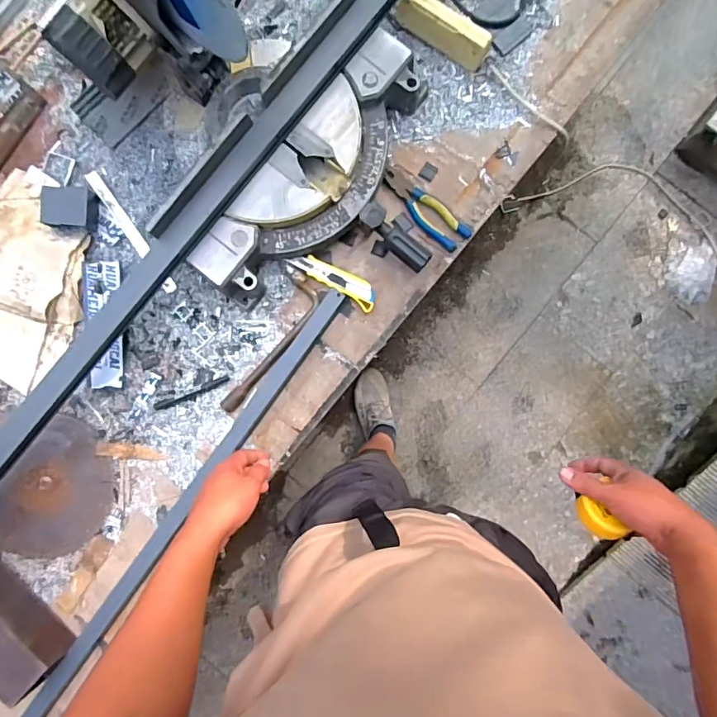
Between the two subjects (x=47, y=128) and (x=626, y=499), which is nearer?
(x=626, y=499)

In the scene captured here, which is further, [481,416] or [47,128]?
[481,416]

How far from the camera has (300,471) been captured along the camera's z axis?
1.474 m

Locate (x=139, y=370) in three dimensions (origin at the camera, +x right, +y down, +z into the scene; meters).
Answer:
(-0.374, 0.020, 0.806)

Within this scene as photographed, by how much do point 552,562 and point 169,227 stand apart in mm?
1419

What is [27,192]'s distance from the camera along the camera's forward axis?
80.4cm

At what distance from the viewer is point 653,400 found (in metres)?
1.486

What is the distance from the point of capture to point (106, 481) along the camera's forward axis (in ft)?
2.635

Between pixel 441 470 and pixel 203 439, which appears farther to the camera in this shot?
pixel 441 470

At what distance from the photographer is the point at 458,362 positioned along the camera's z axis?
1.492 metres

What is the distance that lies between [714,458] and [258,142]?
56.27 inches

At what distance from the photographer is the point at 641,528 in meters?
0.546

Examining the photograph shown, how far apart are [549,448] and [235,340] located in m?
1.088

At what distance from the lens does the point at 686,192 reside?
1.539m

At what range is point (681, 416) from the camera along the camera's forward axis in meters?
1.484

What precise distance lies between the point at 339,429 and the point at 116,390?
77.3cm

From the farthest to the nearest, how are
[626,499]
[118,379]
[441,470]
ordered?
[441,470] → [118,379] → [626,499]

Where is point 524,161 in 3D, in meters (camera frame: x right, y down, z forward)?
(0.282, -0.336, 0.807)

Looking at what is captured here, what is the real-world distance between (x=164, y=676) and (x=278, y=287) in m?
0.553

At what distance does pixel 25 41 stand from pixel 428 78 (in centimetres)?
69.8

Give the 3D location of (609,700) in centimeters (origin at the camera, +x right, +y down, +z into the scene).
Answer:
(16.9, 23.1, 32.0)

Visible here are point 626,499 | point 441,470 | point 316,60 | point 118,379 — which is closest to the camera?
point 626,499

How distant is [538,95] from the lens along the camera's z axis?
81.1cm
